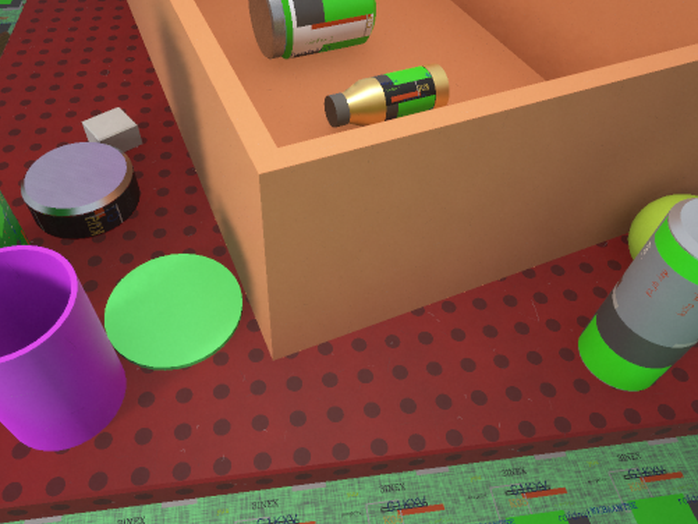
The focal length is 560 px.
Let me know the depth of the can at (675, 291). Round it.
It's 30cm away.
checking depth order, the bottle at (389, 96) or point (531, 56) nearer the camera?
the bottle at (389, 96)
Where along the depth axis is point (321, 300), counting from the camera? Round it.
35cm.
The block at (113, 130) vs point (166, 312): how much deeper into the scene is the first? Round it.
9cm farther.
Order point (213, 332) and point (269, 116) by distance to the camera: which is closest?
It's point (213, 332).
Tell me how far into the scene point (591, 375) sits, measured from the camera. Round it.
I'd say 39cm.
